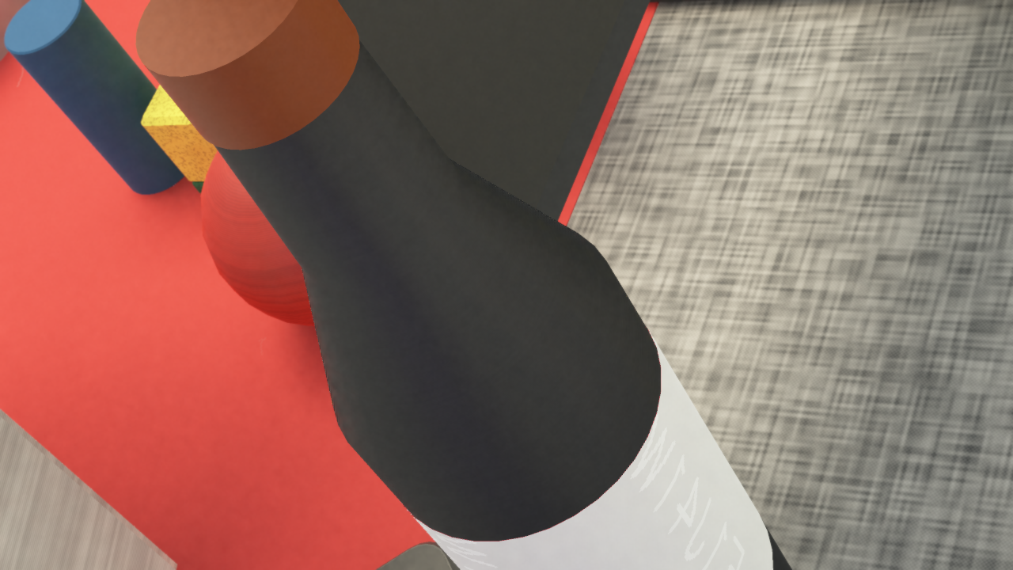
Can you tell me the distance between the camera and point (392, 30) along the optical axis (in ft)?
1.167

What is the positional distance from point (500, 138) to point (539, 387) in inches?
4.02

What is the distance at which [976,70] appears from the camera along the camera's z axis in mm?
504

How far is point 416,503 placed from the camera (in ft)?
1.074

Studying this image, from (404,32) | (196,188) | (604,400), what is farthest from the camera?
(196,188)

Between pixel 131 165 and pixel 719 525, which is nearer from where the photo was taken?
pixel 719 525

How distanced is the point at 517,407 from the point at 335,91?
70 mm

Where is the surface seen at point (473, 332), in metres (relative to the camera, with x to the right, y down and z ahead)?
(-0.006, 0.008, 0.298)

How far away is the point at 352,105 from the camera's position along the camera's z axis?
270 millimetres

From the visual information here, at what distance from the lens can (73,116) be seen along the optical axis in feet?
1.959

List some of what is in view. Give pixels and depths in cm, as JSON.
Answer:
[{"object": "cylinder", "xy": [92, 86], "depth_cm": 58.7}]

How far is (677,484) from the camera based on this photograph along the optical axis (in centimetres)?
34.2

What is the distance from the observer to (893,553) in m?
0.423

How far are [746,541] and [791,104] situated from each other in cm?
19.2

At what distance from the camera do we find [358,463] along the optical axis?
0.510m

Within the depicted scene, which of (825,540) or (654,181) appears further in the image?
(654,181)

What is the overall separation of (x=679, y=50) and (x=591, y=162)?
5.0cm

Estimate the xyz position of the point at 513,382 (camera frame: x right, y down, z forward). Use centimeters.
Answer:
(0.1, 1.7, 30.3)
